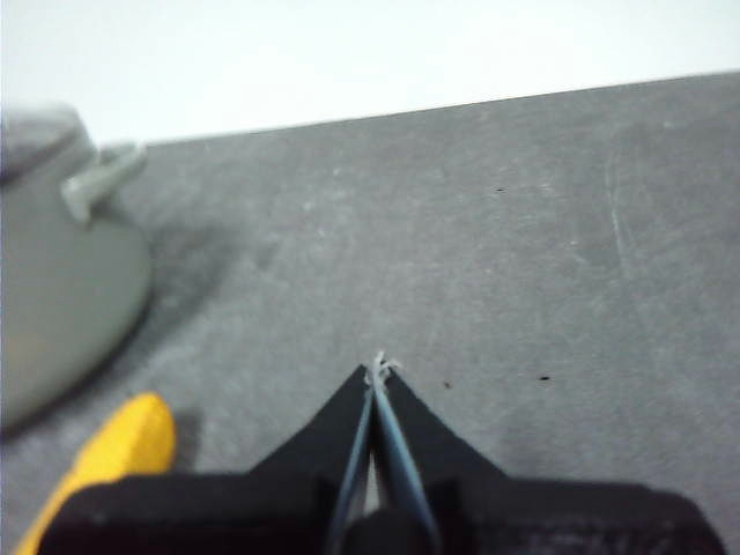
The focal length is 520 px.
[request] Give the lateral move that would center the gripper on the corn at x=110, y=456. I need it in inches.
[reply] 4.8 inches to the left
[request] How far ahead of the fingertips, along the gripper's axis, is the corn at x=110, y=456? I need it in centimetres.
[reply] 7.8 centimetres
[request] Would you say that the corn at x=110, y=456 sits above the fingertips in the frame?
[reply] no
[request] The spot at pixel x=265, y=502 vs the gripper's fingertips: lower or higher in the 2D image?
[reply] lower
